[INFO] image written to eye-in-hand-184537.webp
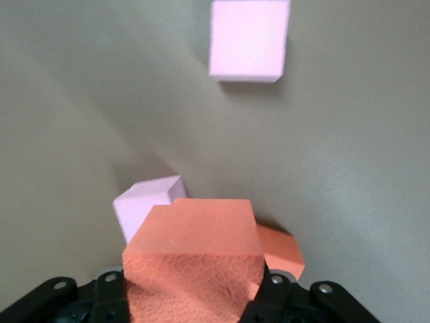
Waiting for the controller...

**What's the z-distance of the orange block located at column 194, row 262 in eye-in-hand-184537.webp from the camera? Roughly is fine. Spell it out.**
Eleven centimetres.

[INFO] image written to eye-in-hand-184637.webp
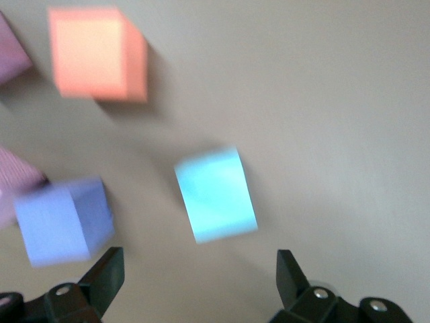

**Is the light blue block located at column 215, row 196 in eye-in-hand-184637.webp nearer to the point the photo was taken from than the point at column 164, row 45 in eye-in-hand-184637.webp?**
Yep.

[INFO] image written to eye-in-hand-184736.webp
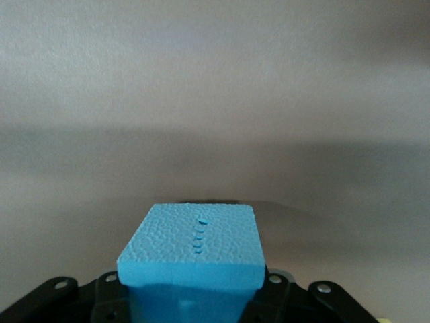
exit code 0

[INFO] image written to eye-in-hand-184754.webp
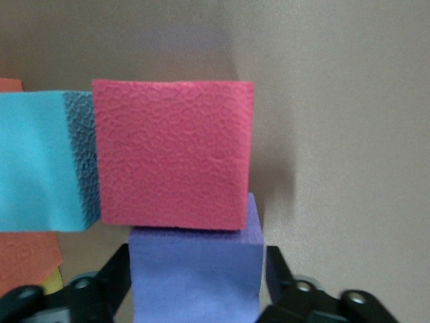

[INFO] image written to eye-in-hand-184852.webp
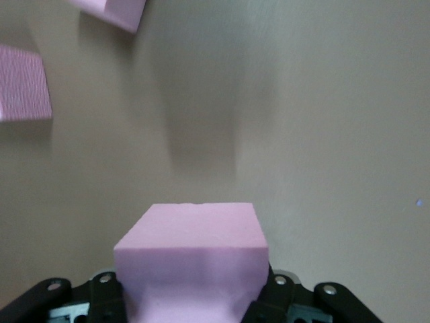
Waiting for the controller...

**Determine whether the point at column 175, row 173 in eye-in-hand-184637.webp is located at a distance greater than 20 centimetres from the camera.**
Yep.

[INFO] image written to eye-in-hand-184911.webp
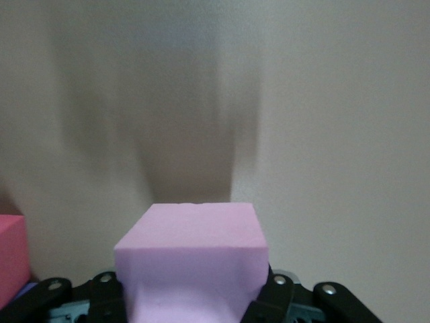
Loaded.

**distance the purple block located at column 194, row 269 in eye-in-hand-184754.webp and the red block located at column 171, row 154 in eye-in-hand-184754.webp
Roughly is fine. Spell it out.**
Five centimetres.

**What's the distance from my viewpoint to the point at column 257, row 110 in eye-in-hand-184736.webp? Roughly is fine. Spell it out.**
Sixteen centimetres.

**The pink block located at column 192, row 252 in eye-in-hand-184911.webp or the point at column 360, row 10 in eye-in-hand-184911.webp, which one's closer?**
The pink block located at column 192, row 252 in eye-in-hand-184911.webp.

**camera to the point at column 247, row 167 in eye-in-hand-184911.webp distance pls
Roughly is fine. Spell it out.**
Twenty-one centimetres.

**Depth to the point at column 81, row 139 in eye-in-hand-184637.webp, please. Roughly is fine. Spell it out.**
Twenty-nine centimetres.

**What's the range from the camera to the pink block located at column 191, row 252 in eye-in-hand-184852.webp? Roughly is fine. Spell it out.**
Eleven centimetres.

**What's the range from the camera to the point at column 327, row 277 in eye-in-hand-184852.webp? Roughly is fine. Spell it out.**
Twenty-eight centimetres.

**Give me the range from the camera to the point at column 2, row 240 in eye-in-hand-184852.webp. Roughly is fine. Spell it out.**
Thirty-one centimetres.

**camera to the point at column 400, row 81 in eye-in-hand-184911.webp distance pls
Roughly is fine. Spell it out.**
Twenty centimetres.

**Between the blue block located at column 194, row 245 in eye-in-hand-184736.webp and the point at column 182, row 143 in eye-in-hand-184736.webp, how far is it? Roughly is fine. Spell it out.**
Seven centimetres.

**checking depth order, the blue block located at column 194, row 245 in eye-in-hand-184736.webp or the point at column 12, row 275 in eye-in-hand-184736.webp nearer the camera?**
The blue block located at column 194, row 245 in eye-in-hand-184736.webp.

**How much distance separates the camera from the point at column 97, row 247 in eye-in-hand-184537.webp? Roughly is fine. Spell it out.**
Thirty-five centimetres.

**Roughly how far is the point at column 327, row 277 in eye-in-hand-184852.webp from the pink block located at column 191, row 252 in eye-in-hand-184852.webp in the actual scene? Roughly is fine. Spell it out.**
Twenty-three centimetres.

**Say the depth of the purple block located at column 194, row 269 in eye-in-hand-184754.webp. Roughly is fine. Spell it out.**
Twelve centimetres.

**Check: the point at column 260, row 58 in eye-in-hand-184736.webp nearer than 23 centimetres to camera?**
Yep.

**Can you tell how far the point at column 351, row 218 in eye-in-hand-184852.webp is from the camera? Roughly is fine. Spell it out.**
Twenty-six centimetres.

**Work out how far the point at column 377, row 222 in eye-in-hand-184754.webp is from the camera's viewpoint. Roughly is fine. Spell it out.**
Seventeen centimetres.

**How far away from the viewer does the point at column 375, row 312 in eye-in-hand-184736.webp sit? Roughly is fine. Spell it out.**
Twenty centimetres.

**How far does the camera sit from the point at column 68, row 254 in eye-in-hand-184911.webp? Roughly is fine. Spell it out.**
Twenty-two centimetres.

